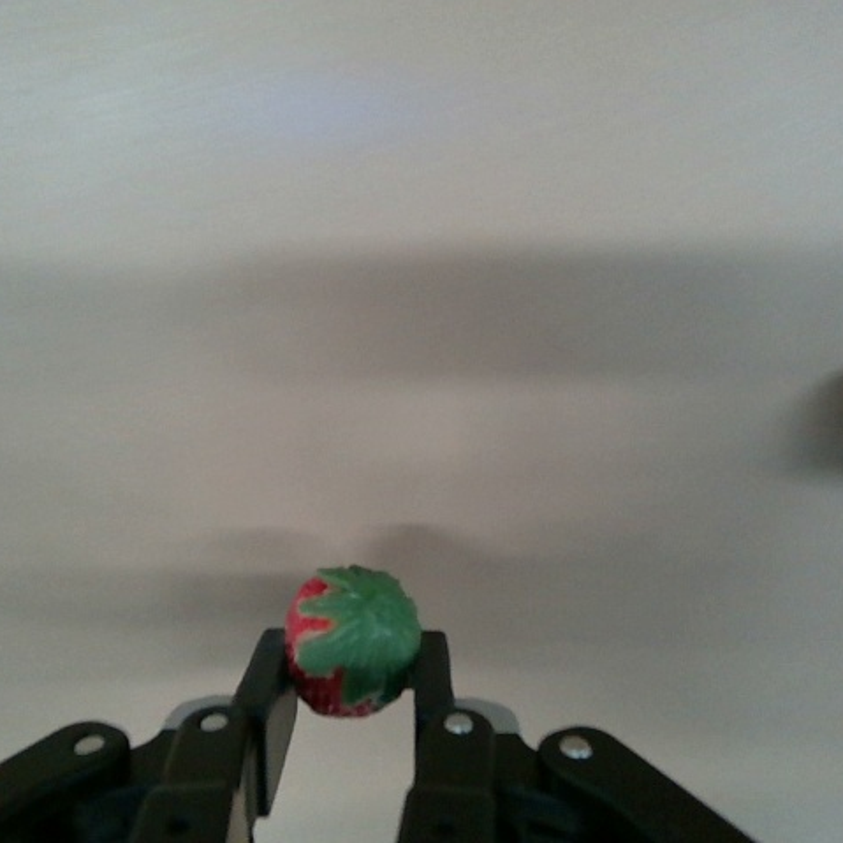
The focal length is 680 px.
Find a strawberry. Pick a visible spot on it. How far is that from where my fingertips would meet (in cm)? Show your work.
Where the fingertips would meet: pixel (357, 671), depth ≈ 16.4 cm
Strawberry: pixel (352, 630), depth ≈ 13.2 cm
Ahead = object depth - fingertip depth = 13.2 - 16.4 = -3.2 cm
Right of the fingertips ≈ 0.1 cm
Down from the fingertips ≈ -1.9 cm
Straight-line distance = √(ahead² + right² + down²) = √((-3.2)² + 0.1² + (-1.9)²) = 3.7 cm
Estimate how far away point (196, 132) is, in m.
0.149
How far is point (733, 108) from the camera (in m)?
0.150
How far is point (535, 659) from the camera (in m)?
0.192
